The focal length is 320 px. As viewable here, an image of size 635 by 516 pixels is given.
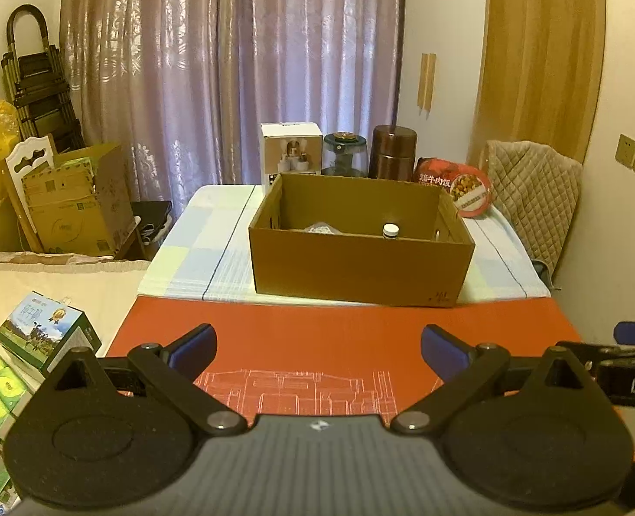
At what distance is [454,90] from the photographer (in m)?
0.839

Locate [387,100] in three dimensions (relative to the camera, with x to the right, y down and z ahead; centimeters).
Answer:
(34.8, -77.6, 144.2)

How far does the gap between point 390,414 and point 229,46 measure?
1.525 metres

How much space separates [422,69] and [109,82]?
5.133 feet

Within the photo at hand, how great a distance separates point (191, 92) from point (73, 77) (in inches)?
32.48

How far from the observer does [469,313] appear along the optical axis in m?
0.495

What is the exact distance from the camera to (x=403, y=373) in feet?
1.326

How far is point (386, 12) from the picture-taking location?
1178 mm

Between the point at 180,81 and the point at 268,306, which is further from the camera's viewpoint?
the point at 180,81

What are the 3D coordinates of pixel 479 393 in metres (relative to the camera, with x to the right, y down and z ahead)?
(0.041, 0.035, 0.070)

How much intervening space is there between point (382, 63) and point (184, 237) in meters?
1.285

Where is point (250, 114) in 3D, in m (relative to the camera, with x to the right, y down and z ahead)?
(-0.336, -0.710, 1.473)

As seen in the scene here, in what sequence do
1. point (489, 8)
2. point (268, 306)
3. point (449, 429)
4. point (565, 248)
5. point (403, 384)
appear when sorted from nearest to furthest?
point (449, 429) → point (403, 384) → point (268, 306) → point (489, 8) → point (565, 248)

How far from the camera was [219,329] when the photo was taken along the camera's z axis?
45.9 centimetres

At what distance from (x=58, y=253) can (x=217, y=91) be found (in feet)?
3.482

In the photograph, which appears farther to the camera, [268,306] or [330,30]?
[330,30]

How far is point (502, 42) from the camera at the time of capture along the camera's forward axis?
1.992 feet

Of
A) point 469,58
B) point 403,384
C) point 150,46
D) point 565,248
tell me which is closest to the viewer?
point 403,384

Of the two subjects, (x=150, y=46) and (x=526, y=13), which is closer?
(x=526, y=13)

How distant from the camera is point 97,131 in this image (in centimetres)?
144.7

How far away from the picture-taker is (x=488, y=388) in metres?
0.074

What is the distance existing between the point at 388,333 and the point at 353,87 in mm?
1313

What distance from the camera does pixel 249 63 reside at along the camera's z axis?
1.317 m
